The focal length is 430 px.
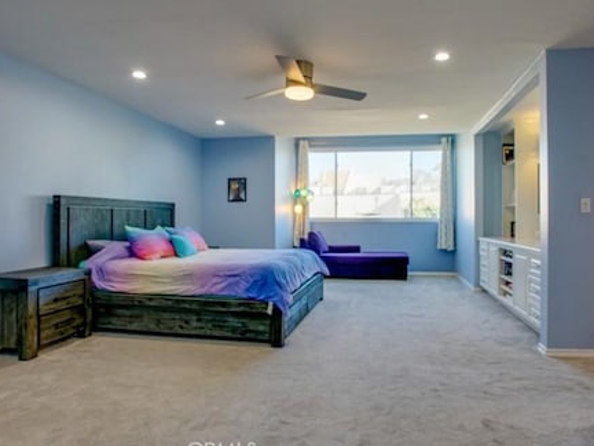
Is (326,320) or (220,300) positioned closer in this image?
(220,300)

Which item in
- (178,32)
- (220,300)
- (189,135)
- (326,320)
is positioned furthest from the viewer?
(189,135)

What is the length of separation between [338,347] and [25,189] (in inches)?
123

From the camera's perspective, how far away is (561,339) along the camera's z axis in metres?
3.35

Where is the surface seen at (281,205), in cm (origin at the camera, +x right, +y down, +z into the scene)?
(-27, -32, 779)

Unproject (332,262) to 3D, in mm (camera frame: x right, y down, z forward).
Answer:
(635, 690, 7579)

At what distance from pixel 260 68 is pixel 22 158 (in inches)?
88.6

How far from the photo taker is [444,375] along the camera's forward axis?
2953 millimetres

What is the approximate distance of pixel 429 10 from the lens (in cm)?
273

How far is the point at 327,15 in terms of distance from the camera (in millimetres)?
2852

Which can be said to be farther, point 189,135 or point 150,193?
point 189,135

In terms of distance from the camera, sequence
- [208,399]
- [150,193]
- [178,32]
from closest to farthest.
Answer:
[208,399] → [178,32] → [150,193]

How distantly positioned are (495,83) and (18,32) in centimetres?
415

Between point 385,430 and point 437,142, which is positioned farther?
point 437,142

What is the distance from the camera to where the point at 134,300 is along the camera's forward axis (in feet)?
13.7

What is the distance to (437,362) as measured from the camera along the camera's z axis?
321cm

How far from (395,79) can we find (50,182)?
3.49 metres

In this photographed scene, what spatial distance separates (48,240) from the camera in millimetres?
4308

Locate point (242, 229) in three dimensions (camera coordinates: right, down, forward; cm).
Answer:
(-92, 10, 751)

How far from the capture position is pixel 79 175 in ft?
15.3

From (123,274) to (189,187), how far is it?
317cm

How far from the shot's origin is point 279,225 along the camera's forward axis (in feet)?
25.2

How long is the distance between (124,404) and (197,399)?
418mm
